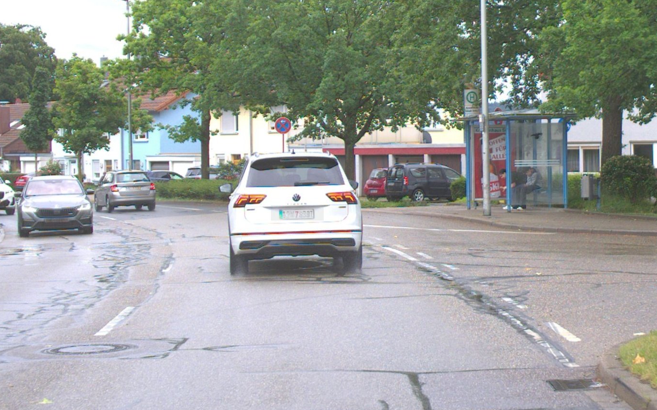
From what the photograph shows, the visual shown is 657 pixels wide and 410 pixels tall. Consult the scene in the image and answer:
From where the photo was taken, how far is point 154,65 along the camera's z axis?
67.6 meters

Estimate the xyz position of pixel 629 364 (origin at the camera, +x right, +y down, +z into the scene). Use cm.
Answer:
(202, 106, 1100)

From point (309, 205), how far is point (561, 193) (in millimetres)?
20945

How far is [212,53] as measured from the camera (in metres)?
60.9

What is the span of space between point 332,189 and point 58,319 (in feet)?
18.6

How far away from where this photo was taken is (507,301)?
1710 centimetres

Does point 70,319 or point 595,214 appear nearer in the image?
point 70,319

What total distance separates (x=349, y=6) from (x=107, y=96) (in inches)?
1020

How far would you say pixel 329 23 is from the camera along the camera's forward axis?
55.9 m

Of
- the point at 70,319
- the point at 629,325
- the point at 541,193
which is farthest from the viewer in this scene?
the point at 541,193

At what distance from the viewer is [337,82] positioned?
54230 millimetres

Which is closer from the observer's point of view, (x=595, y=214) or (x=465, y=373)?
(x=465, y=373)

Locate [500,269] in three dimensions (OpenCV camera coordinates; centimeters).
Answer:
(230, 86, 2196)

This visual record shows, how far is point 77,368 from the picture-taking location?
40.3ft

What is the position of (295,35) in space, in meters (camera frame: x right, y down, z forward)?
(-1.12, -5.71, 55.69)

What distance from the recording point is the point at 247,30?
201ft

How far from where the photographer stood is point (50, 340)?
1482cm

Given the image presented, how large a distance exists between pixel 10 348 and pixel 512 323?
4431 mm

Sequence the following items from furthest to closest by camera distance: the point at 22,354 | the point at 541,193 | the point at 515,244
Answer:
1. the point at 541,193
2. the point at 515,244
3. the point at 22,354

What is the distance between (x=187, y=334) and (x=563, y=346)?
3610 millimetres

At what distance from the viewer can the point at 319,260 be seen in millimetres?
21487

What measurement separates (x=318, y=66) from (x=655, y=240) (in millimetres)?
30630

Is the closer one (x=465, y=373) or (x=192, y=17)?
(x=465, y=373)
